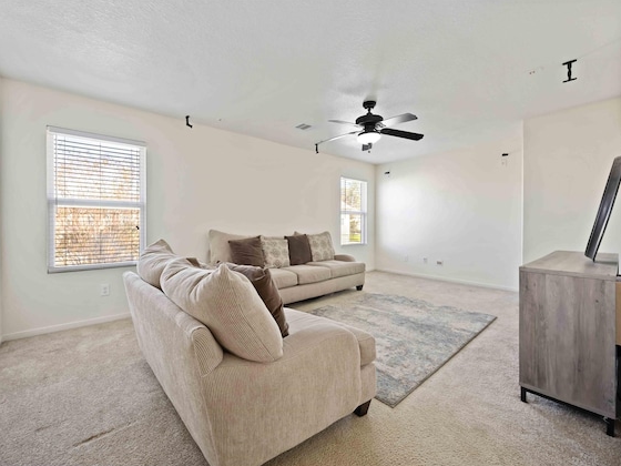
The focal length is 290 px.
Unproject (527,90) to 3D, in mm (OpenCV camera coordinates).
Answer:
(2219, -1466, 3062)

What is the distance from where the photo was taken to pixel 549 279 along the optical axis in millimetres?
1766

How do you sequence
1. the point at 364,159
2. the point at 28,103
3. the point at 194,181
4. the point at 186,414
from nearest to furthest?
the point at 186,414
the point at 28,103
the point at 194,181
the point at 364,159

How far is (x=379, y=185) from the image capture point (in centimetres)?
681

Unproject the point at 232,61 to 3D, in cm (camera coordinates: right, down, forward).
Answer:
(-67, -147, 246)

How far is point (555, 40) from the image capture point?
7.36 feet

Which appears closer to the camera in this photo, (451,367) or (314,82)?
(451,367)

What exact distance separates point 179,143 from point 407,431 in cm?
390

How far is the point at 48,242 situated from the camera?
114 inches

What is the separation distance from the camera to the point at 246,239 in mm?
4118

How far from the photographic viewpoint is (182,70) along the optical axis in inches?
101

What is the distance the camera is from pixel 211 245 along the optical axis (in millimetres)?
4027

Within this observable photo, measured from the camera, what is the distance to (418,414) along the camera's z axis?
173cm

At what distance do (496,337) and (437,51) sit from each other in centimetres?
264

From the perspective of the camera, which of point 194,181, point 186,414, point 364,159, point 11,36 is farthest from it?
point 364,159

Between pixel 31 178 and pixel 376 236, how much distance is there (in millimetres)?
5950

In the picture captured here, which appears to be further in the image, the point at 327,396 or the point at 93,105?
the point at 93,105

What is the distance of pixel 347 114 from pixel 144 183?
265 cm

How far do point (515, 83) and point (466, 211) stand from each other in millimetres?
2822

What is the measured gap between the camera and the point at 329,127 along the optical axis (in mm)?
4144

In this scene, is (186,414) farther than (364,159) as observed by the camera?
No

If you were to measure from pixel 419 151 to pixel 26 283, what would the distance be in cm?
599

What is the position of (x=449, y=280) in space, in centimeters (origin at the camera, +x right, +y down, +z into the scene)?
(262, 89, 561)
